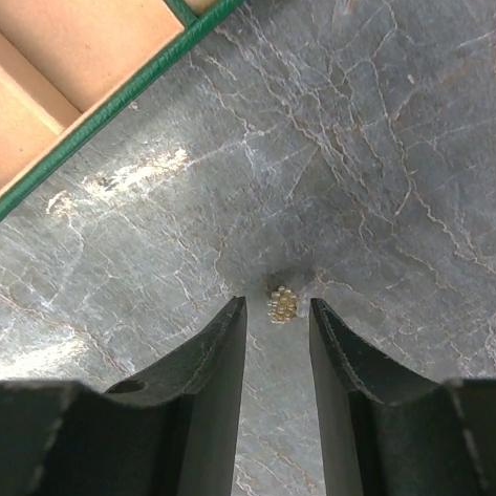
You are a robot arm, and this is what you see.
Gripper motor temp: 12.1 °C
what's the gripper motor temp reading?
The gripper motor temp reads 12.1 °C.

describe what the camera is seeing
Two black gripper fingers are on either side of a tiny bumpy gold piece on a grey veined, marble-look surface, with part of a green-edged tan compartmented tray at the top left.

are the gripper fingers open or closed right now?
Open, with a gap between them

Depth estimate for the counter near (441, 156), please. Answer in a sentence.
It's about 136 millimetres away.

How much distance separates the camera from the tiny gold stud near (283, 304)? Tell me briefly.
Maybe 154 millimetres.

need width of the tiny gold stud near (283, 304)
Tell me briefly.
Maybe 12 millimetres.

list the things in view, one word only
Gripper, stud, tray, surface

